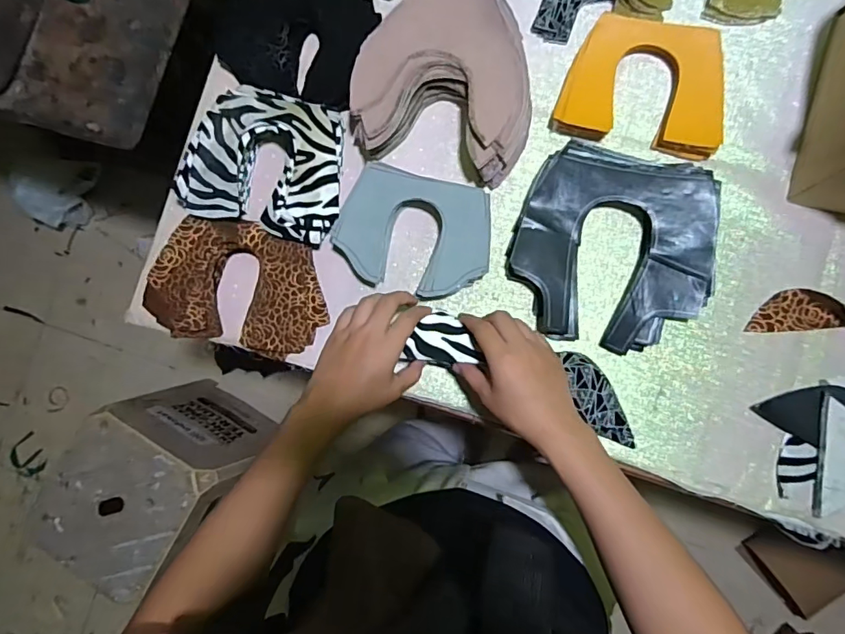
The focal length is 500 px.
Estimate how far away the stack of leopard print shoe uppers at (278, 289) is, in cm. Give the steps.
Edge pixels: (147, 276), (329, 317)
Real span ~ 20.1 cm
Span in pixels = sqrt((329 - 147)**2 + (317 - 276)**2) = 187 px
Depth = focal length * real span / span in pixels = 500 * 20.1 / 187 = 53.7 cm
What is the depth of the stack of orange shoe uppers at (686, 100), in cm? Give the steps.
Edge pixels: (556, 100), (723, 137)
Real span ~ 17.7 cm
Span in pixels = sqrt((723 - 556)**2 + (137 - 100)**2) = 171 px
Depth = focal length * real span / span in pixels = 500 * 17.7 / 171 = 51.8 cm
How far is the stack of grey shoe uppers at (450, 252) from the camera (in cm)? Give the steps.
Edge pixels: (335, 222), (489, 262)
Real span ~ 16.7 cm
Span in pixels = sqrt((489 - 335)**2 + (262 - 222)**2) = 159 px
Depth = focal length * real span / span in pixels = 500 * 16.7 / 159 = 52.5 cm
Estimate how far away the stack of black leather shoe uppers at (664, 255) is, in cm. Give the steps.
Edge pixels: (616, 152), (616, 354)
Real span ~ 20.2 cm
Span in pixels = 354 - 152 = 202 px
Depth = focal length * real span / span in pixels = 500 * 20.2 / 202 = 50.0 cm
